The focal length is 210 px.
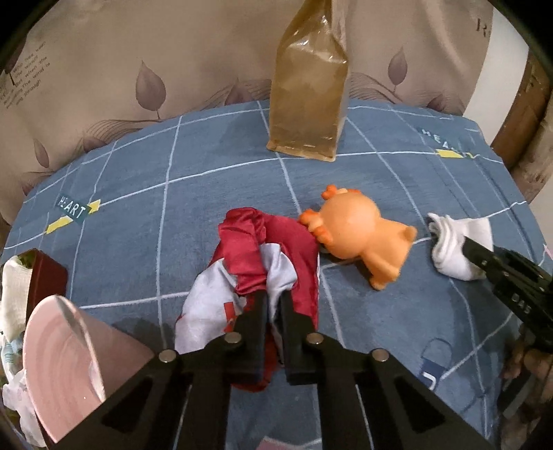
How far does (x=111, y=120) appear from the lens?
0.240 meters

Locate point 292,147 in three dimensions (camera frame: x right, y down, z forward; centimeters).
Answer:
(2.1, -9.9, 21.6)

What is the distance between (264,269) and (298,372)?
0.067 m

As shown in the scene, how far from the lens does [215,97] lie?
10.98 inches

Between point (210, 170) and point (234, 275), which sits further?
point (210, 170)

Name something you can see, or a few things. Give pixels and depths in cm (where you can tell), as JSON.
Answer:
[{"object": "orange plush toy", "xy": [356, 235], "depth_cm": 12.7}, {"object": "towel", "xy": [453, 242], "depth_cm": 13.5}, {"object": "pink bowl", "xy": [58, 346]}, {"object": "blue checked bedspread", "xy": [194, 207], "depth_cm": 18.5}, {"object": "dark red box", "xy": [45, 280]}]

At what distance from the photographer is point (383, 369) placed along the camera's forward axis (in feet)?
0.183

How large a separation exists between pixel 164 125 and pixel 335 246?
0.309 meters

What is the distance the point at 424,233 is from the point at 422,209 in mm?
31

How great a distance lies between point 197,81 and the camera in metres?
0.246

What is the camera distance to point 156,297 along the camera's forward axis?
0.142m

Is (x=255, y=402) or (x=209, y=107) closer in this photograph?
(x=255, y=402)

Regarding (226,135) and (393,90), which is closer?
(226,135)

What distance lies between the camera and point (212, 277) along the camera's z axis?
121mm

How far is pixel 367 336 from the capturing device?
5.01 inches

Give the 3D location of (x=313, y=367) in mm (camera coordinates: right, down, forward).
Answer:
(15, 46, 65)

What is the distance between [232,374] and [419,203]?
228mm

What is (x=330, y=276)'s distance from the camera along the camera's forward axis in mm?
150
